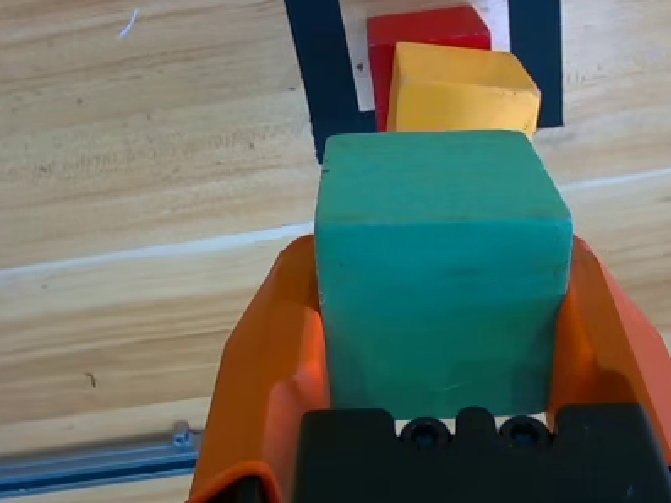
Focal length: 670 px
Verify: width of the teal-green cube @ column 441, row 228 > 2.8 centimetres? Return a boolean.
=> True
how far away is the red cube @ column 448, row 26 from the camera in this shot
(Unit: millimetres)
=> 227 millimetres
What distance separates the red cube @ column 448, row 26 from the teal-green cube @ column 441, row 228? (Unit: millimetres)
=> 139 millimetres
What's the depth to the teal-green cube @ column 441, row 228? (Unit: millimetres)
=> 106 millimetres
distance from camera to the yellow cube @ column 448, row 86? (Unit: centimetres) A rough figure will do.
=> 18 centimetres
